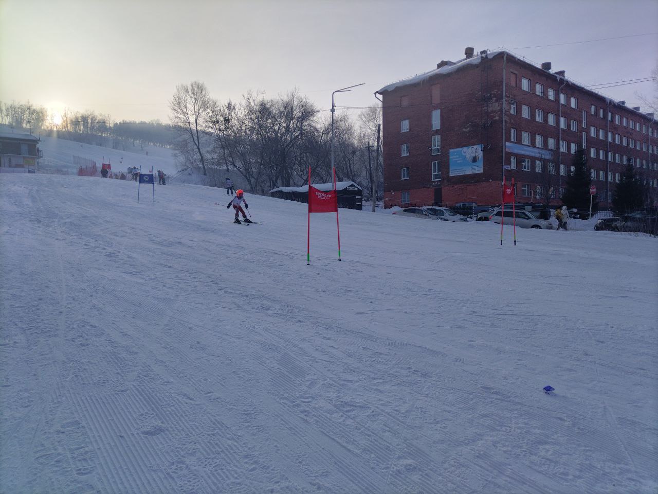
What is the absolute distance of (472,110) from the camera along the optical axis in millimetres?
42250

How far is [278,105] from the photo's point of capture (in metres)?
54.1

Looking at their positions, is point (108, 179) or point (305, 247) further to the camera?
point (108, 179)

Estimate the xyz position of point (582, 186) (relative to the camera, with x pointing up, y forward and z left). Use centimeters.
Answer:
(587, 3862, -2438)

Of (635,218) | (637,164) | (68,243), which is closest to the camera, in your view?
(68,243)

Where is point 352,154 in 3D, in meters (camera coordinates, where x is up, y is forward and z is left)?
(16.06, 69.81, -4.07)

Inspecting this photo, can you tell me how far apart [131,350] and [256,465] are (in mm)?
2559

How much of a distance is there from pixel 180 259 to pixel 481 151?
38.6m

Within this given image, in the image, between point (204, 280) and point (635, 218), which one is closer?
point (204, 280)

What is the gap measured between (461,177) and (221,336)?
4219 centimetres

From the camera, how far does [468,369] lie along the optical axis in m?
4.38

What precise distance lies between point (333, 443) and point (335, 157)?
224ft

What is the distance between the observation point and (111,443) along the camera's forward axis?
3135 mm

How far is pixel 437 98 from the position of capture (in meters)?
45.7

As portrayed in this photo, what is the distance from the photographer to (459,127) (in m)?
43.5

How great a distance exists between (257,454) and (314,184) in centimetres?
5423

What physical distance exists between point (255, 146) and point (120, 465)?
5464 cm

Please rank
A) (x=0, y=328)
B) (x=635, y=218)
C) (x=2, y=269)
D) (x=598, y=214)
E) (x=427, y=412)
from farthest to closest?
(x=598, y=214) → (x=635, y=218) → (x=2, y=269) → (x=0, y=328) → (x=427, y=412)

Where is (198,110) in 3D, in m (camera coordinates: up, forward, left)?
(20.54, 60.59, 19.76)

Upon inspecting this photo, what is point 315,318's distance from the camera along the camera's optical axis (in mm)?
6012

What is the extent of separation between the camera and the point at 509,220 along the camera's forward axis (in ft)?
86.3

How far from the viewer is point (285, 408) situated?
3.62 meters

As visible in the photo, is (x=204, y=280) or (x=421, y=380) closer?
(x=421, y=380)
